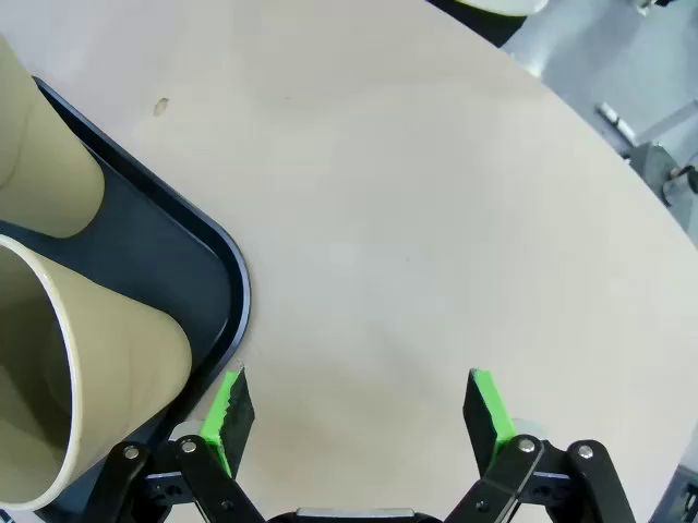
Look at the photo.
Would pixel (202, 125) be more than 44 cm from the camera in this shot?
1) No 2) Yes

1

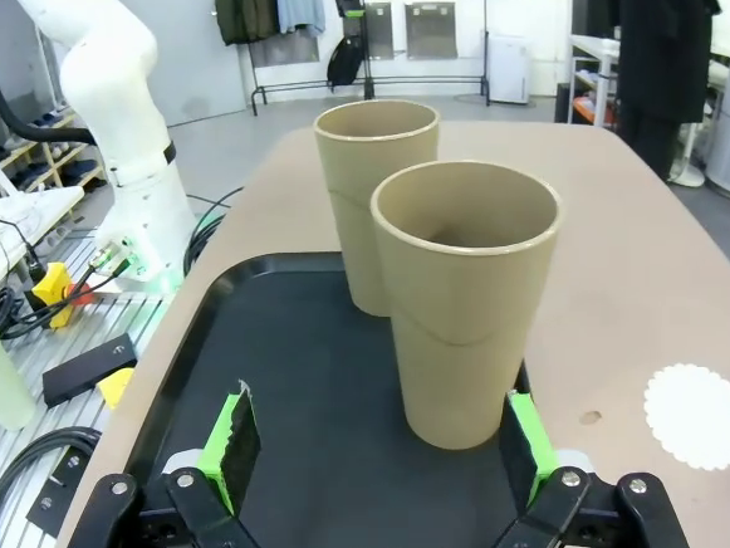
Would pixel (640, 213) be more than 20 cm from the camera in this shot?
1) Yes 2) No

1

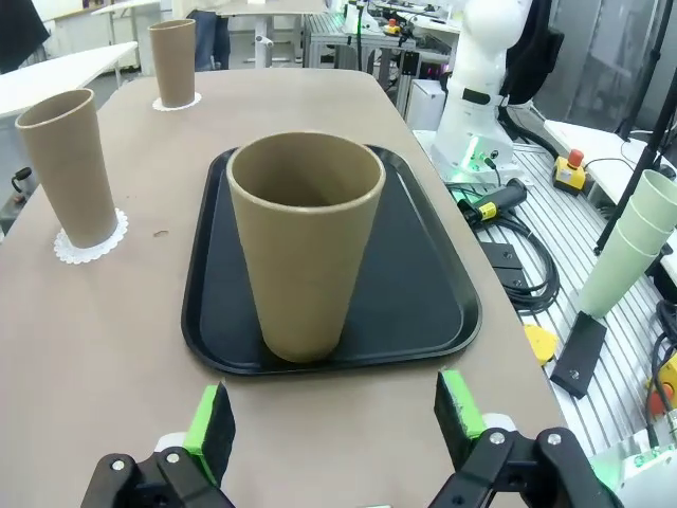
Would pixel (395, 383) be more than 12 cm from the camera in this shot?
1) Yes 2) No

1

